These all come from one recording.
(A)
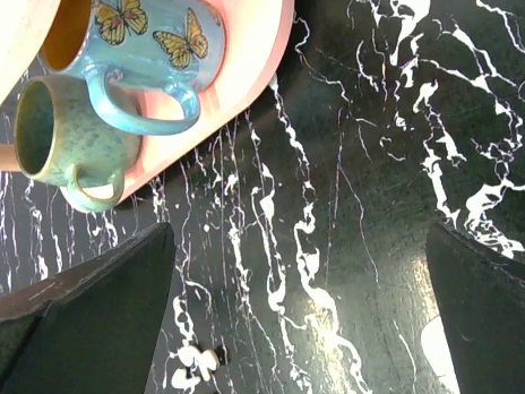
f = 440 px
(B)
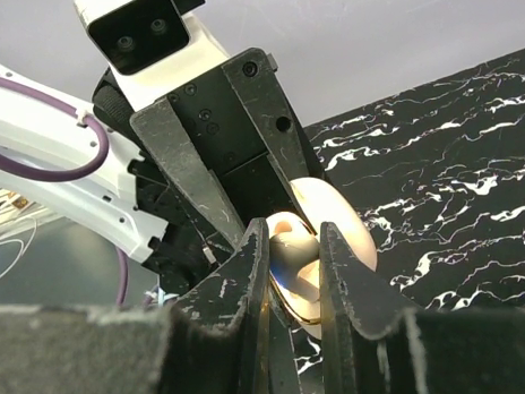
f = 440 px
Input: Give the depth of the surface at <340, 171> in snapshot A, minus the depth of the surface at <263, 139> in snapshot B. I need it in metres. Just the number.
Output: 0.110
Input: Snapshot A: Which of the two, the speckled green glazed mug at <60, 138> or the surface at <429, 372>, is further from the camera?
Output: speckled green glazed mug at <60, 138>
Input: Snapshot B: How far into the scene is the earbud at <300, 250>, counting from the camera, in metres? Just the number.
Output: 0.151
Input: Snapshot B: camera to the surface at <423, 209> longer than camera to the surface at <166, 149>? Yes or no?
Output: yes
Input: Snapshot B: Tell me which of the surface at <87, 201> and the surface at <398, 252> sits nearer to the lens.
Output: surface at <87, 201>
